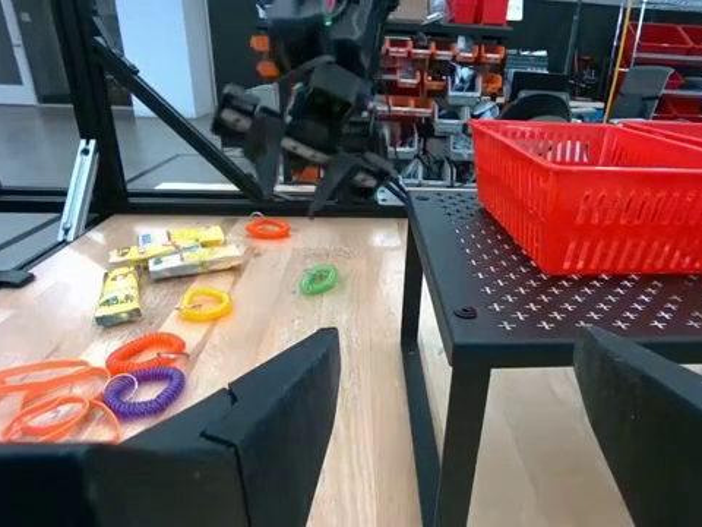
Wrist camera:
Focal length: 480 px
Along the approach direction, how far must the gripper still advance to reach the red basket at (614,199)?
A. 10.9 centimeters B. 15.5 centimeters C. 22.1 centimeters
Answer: A. 10.9 centimeters
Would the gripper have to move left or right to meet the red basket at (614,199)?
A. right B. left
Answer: A. right
